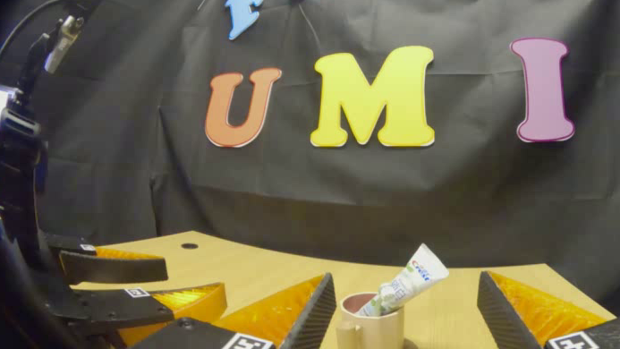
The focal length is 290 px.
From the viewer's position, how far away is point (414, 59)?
27.66 inches

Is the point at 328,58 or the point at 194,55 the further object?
the point at 194,55

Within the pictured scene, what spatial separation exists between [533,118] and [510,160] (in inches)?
5.16

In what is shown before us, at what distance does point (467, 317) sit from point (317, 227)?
1.648 ft

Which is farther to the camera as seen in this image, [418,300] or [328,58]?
[328,58]

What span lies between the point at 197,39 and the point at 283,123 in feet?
2.75

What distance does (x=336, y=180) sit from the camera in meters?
0.80

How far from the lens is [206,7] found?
4.186 ft

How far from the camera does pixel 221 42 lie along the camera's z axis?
1149mm

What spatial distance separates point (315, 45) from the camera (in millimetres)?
889

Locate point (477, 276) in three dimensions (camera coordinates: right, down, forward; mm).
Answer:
(368, 290, 556)

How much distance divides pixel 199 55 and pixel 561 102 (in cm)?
144.0

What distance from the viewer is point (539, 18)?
478mm

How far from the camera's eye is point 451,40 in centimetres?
64.5

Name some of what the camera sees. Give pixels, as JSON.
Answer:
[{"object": "cup", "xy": [373, 338]}]

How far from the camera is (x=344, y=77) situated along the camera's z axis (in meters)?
0.82

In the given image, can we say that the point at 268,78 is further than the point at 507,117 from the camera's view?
Yes

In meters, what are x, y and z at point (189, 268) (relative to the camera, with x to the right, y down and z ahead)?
(-0.331, 0.269, 0.655)
